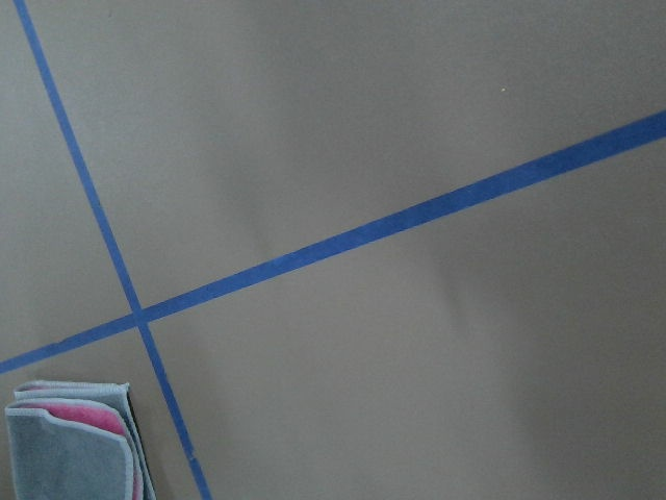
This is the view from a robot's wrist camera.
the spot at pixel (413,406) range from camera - 26.2 centimeters.
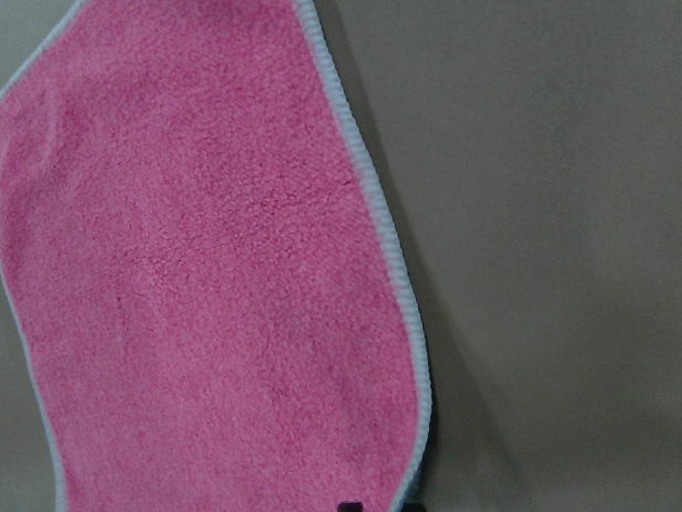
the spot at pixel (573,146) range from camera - 13.1 centimeters.
